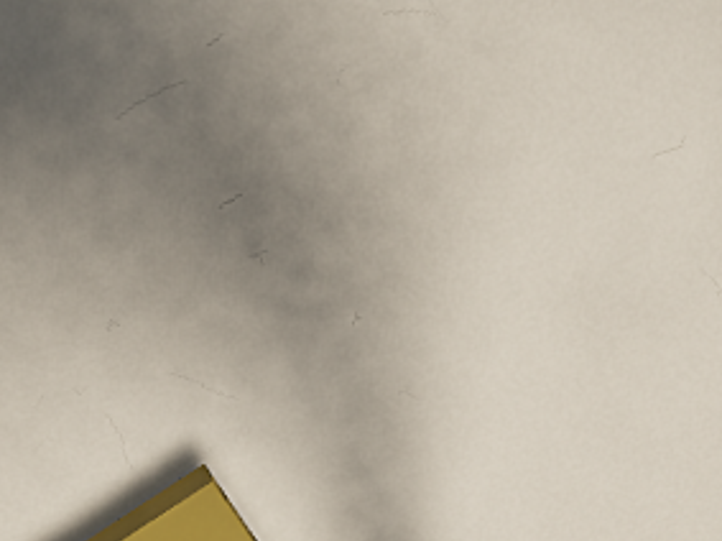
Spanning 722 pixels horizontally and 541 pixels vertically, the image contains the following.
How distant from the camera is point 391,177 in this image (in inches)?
5.40

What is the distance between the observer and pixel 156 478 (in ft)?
0.437

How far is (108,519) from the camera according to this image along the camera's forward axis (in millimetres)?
132

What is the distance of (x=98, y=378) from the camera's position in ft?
0.423

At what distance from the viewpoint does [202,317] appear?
132 mm
